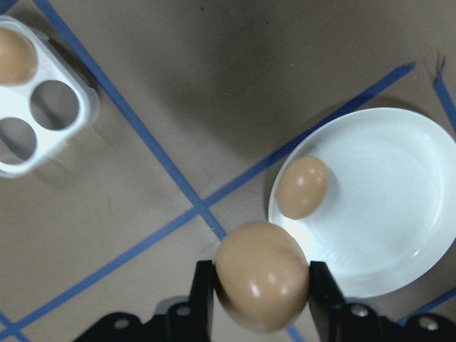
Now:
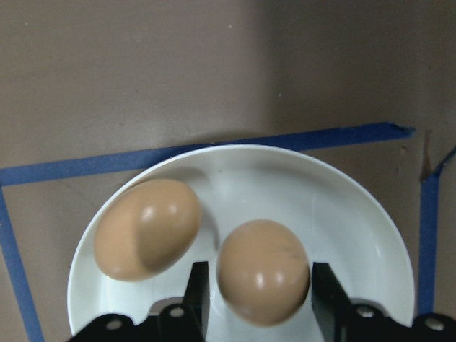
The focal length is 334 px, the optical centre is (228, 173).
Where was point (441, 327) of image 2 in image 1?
on the gripper
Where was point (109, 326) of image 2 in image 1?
on the gripper
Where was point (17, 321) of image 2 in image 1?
hidden
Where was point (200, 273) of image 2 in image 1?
on the gripper
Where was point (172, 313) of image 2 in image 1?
on the gripper
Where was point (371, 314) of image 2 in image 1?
on the gripper
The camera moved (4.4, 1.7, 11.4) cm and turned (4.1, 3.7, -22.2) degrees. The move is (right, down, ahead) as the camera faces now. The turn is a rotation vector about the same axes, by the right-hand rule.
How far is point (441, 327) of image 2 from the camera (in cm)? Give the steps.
Same point in image 1: it moves with the camera, so can't triangulate
Depth: about 9.7 cm
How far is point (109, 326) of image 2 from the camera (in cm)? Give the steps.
Same point in image 1: it moves with the camera, so can't triangulate
Depth: about 10.1 cm
